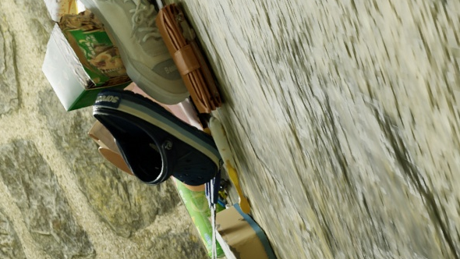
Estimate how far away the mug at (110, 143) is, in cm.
107.7
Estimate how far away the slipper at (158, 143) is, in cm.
98.3
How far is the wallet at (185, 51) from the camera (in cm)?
84.3
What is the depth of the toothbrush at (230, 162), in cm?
97.2
